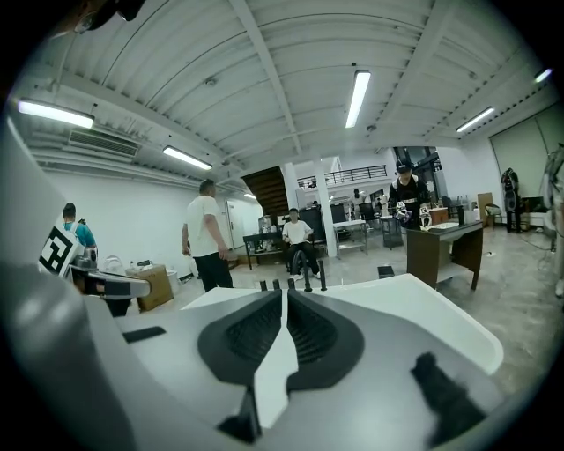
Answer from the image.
The fittings at [306, 278] or the point at [216, 130]: which one is nearer the camera?
Answer: The fittings at [306, 278].
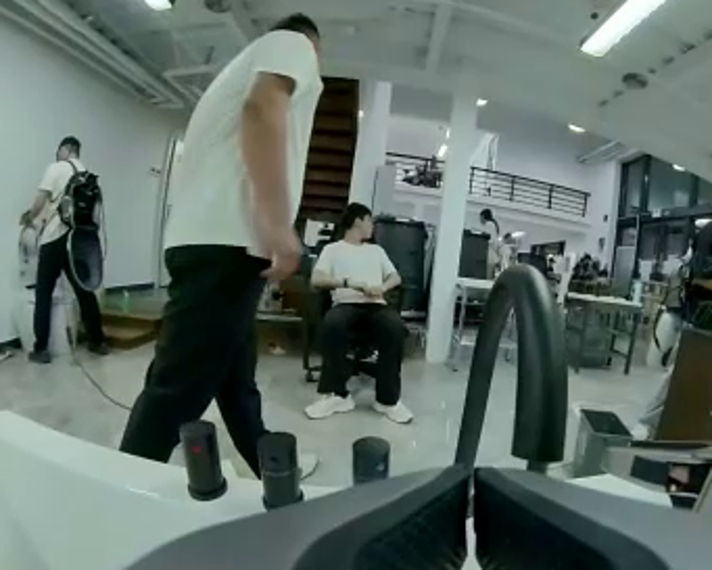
The point at [351, 84] or the point at [445, 353]: which one is nearer the camera?
Answer: The point at [445, 353].
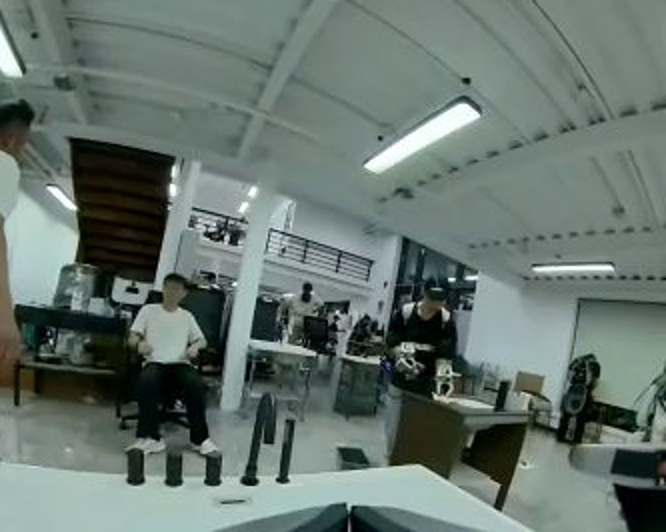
The point at [241, 461] or the point at [467, 343]: which one is nearer the camera?
Answer: The point at [241, 461].
